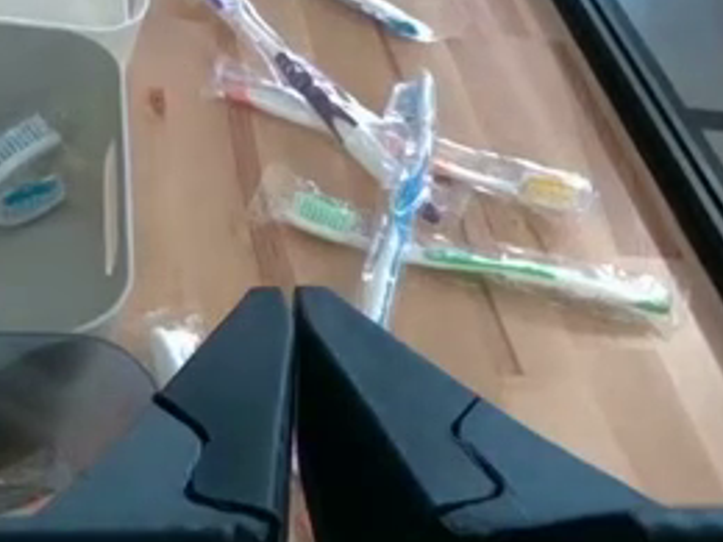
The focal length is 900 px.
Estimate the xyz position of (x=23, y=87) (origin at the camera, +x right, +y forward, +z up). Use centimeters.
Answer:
(-13.3, 33.8, 7.2)

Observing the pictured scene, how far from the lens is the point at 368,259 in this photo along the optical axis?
415mm

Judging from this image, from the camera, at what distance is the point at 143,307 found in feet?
1.184

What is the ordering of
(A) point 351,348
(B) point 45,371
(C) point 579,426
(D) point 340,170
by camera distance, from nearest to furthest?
(A) point 351,348 < (B) point 45,371 < (C) point 579,426 < (D) point 340,170

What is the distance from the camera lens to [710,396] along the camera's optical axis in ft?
1.434

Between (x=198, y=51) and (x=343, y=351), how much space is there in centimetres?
40.7

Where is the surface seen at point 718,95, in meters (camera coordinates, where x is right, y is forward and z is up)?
(0.846, 2.284, 0.426)

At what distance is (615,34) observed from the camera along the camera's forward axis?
22.85 inches

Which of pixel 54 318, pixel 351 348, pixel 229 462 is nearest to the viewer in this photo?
pixel 229 462

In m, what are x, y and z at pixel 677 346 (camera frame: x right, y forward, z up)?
(0.143, 0.450, -0.033)

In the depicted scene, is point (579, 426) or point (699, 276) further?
point (699, 276)

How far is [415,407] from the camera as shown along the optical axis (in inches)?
3.06

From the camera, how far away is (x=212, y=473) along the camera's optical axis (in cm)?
6.4

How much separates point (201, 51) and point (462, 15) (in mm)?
186

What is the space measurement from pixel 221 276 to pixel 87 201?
0.213 feet

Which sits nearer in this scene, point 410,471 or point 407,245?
point 410,471

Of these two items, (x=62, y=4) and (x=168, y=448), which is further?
(x=62, y=4)

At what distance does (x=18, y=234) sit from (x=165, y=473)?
0.314m

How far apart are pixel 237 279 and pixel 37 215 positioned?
0.088m

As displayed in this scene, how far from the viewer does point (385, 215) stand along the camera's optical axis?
0.429m

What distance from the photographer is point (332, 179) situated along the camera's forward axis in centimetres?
44.1

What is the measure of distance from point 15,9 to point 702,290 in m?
0.374

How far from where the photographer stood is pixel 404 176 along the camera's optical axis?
43.4cm
